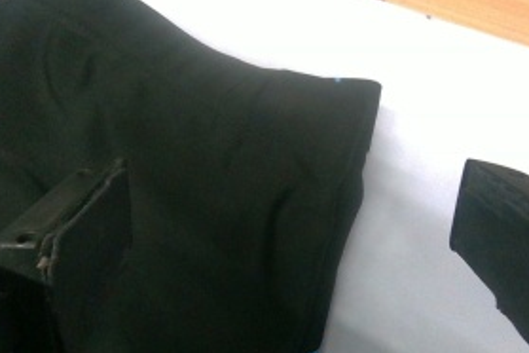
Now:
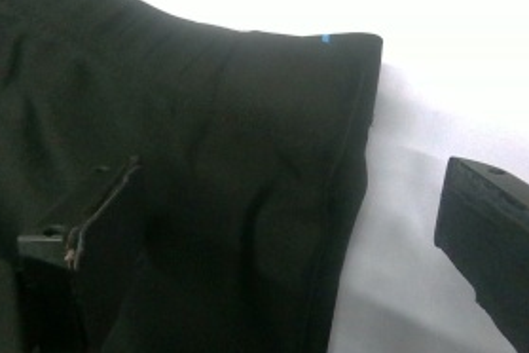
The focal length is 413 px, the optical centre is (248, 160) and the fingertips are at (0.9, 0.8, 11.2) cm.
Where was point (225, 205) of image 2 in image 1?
[254, 202]
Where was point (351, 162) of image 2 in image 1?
[353, 178]
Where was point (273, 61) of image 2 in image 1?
[295, 95]
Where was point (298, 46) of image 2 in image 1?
[316, 84]
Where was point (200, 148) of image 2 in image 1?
[235, 156]
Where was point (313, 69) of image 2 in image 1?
[327, 104]
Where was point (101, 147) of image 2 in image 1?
[153, 149]
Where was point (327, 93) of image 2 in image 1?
[337, 124]
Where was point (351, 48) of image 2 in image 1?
[356, 89]
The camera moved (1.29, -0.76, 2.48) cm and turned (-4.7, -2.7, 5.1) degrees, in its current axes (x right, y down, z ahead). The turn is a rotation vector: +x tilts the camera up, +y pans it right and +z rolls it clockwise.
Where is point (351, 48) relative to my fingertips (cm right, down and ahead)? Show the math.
Match in image 1: (356, 89)
Lens distortion: small
Without the rotation = (356, 89) rotated by (4.7, 2.7, -5.1) degrees = (371, 42)
Disparity in x = 371 - 351 = 20 px
Pixels from centre = 371 - 248 = 123 px
Depth = (focal length * move right - pixels from centre * move ahead) / disparity = (413 * 1.29 - 123 * 2.48) / 20 = (532.77 - 305.04) / 20 = 227.73 / 20 = 11.4 cm
Right of the camera = (x - centre x) * depth / focal length = (351 - 248) * 11.4 / 413 = 2.8 cm
Down from the camera = (y - centre y) * depth / focal length = (48 - 160) * 11.4 / 413 = -3.1 cm
Offset = (right, down, depth) - fingertips = (2.8, -3.1, 11.4) - (0.9, 0.8, 11.2) = (1.9, -3.9, 0.2) cm
Would the fingertips close on that exact spot? no
